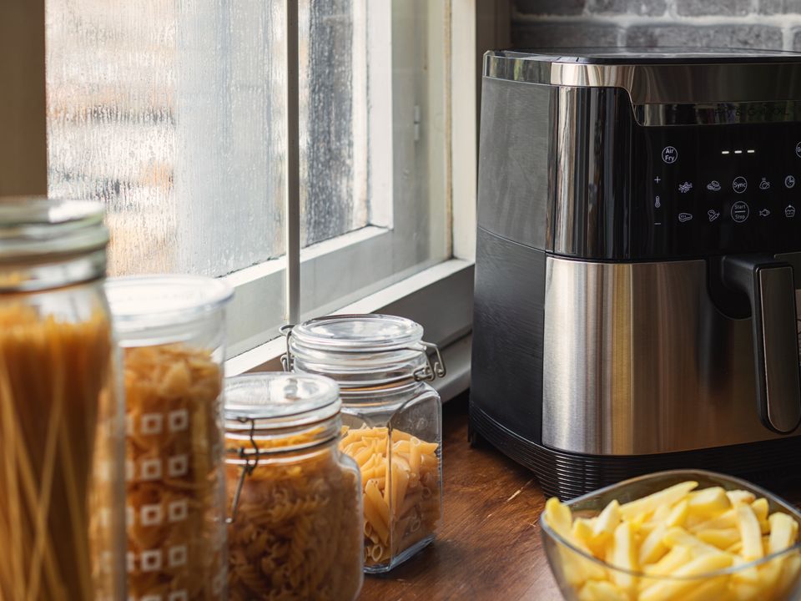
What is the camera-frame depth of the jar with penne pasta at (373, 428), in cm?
85.9
